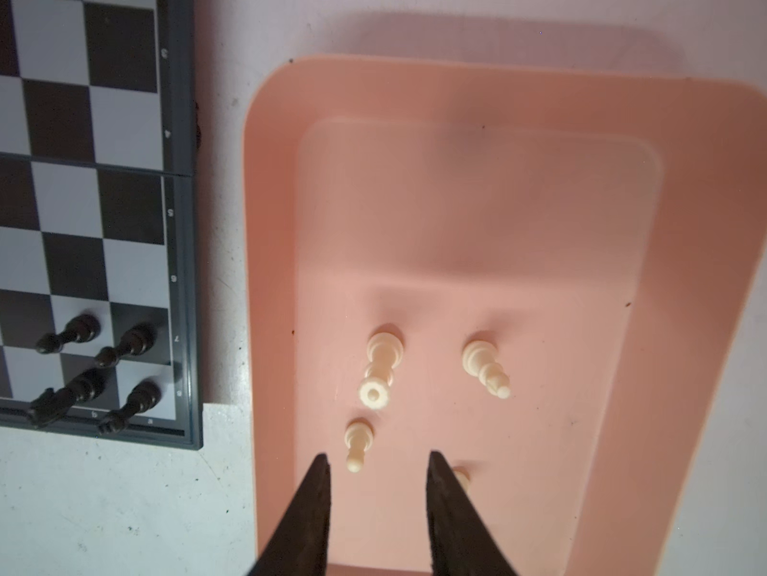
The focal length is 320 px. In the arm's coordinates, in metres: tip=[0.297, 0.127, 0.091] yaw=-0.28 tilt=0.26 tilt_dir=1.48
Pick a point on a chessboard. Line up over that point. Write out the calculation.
Chessboard: at (63, 126)
Spot straight below the gripper: (376, 403)
Error right in the image ≈ -0.129 m
Error up in the image ≈ 0.101 m
Image right, in the arm's axes = (cos(yaw), sin(yaw)) = (cos(-0.28), sin(-0.28)) = (0.961, -0.276)
Image up, in the arm's axes = (-sin(yaw), cos(yaw)) = (0.276, 0.961)
Move = error right * image right + error up * image up = -0.129 * (0.961, -0.276) + 0.101 * (0.276, 0.961) = (-0.096, 0.133) m
Goal = tip + move = (0.297, 0.127) + (-0.096, 0.133) = (0.201, 0.260) m
Length of the move = sqrt((-0.096)^2 + 0.133^2) = 0.164 m
Lined up already (within 0.02 m)? 0.164 >= 0.02, so no
